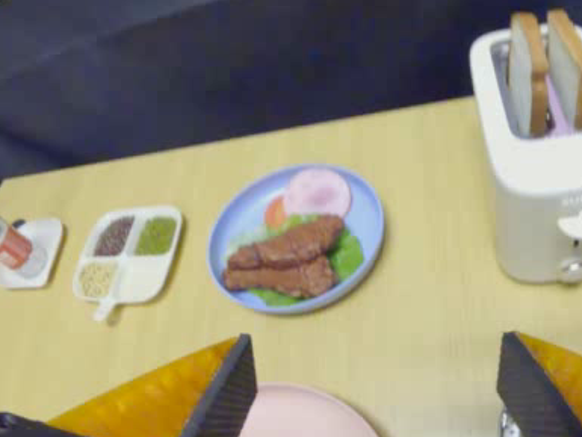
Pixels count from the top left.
Distance of the spot at pixel x=6, y=307 from camera < 36 centimeters?
1: Yes
2: No
-> 2
Quick one: depth of the spot at pixel x=315, y=97?
1: 74.0 centimeters
2: 8.8 centimeters
3: 17.9 centimeters
4: 36.4 centimeters
-> 1
Could you estimate how far the spot at pixel x=321, y=262 is from the camera?
1: 98.1 centimeters
2: 47.1 centimeters
-> 2
Where along the depth axis is the spot at pixel x=8, y=20, counting from the camera?
1: 67.1 centimeters
2: 45.9 centimeters
-> 1
